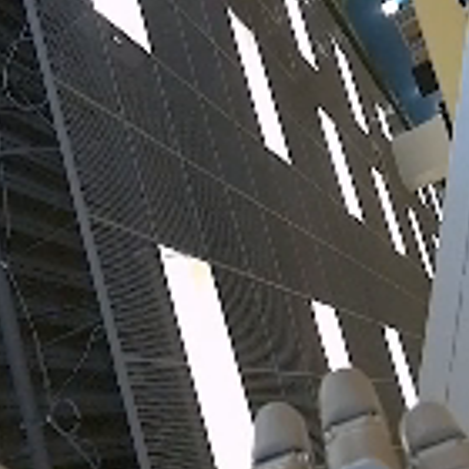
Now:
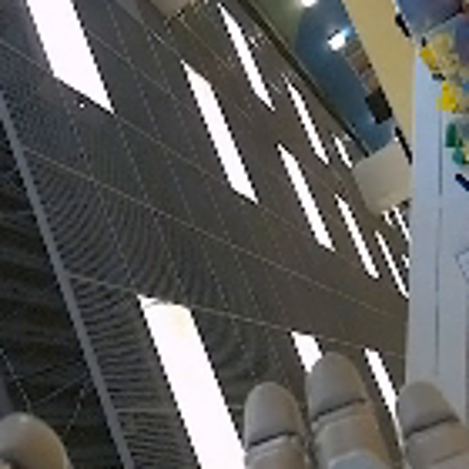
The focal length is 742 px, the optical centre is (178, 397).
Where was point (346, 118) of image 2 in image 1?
[391, 88]
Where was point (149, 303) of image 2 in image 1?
[169, 253]
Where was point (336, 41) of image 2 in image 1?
[389, 6]
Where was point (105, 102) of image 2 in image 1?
[145, 43]
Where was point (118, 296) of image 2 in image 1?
[138, 243]
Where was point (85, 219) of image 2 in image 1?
[111, 161]
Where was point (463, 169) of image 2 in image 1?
out of view
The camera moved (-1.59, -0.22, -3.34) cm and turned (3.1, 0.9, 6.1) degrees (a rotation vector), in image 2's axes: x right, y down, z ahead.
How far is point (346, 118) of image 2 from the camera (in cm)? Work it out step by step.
Match in image 1: (391, 88)
Lens distortion: small, but non-square pixels can throw off triangulation
Depth ~ 642.8 cm
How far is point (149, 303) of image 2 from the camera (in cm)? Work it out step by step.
Match in image 1: (169, 253)
Lens distortion: small, but non-square pixels can throw off triangulation
Depth ~ 358.5 cm
